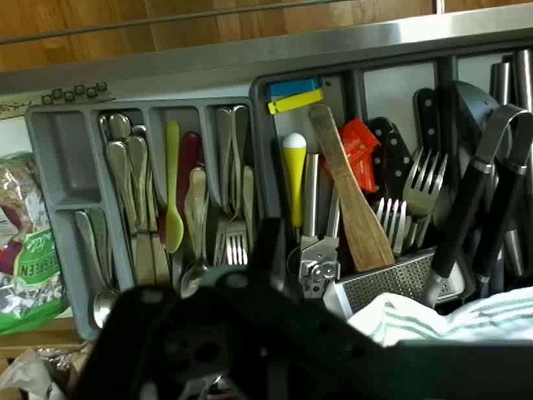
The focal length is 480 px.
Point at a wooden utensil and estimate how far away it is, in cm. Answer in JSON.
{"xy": [369, 247], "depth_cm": 56.2}
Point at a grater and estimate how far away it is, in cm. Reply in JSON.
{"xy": [398, 279], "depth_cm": 57.2}
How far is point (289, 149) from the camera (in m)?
0.545
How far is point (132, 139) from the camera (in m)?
0.544
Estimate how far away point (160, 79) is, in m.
0.503
